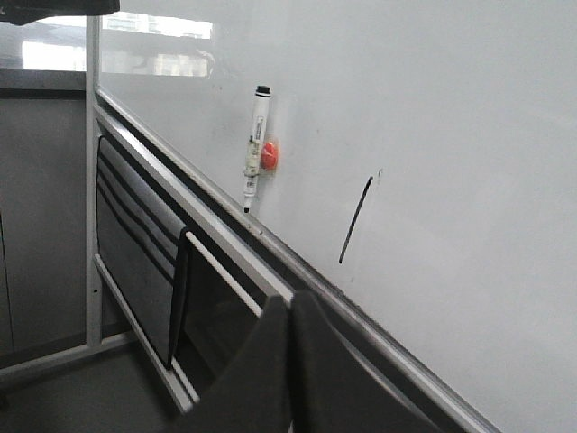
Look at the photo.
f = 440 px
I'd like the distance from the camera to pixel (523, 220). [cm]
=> Roughly 26.9 centimetres.
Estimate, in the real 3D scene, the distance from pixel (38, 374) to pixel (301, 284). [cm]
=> Roughly 111.2 centimetres.
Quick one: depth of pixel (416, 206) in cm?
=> Roughly 32.7 centimetres.
